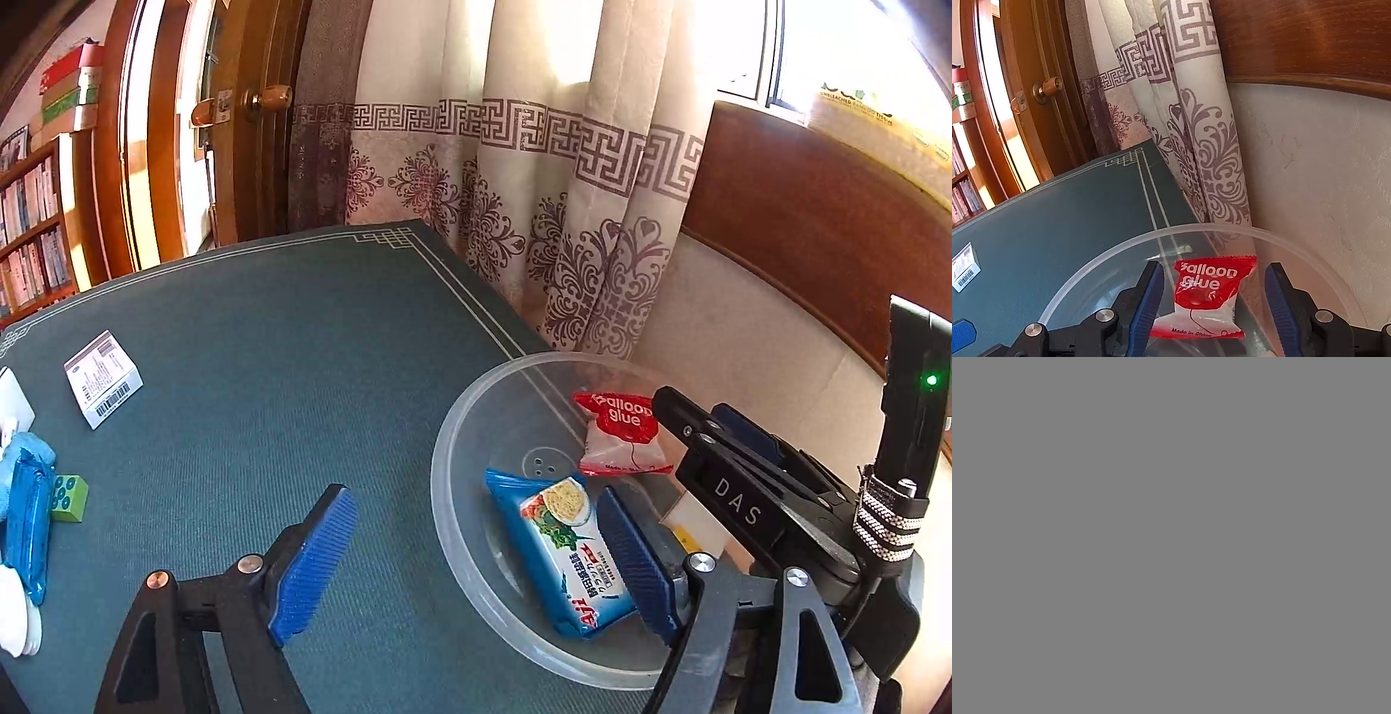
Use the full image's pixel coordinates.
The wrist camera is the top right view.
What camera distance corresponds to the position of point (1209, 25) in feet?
0.490

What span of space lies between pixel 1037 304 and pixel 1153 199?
201 mm

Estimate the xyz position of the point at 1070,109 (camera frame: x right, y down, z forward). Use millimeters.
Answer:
(-357, -242, 806)

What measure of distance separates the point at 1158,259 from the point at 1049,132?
61.3 cm

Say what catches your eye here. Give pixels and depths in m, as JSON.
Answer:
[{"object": "glue packet", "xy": [1209, 299], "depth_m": 0.148}]

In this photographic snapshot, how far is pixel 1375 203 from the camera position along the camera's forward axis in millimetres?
83

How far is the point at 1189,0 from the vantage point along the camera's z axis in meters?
0.139

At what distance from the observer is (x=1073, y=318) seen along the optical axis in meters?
0.170

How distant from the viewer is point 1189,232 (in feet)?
0.680

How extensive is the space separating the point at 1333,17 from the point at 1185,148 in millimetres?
167

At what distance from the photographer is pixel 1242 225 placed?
0.210m

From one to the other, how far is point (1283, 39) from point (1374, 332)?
0.132 metres

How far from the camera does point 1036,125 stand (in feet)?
1.977

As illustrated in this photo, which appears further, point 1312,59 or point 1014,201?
point 1014,201

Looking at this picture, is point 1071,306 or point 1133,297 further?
point 1071,306

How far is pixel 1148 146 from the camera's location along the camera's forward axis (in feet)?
1.767

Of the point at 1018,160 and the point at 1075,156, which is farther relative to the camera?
the point at 1018,160

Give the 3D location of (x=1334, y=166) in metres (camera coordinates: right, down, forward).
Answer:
(0.081, -0.008, 0.107)
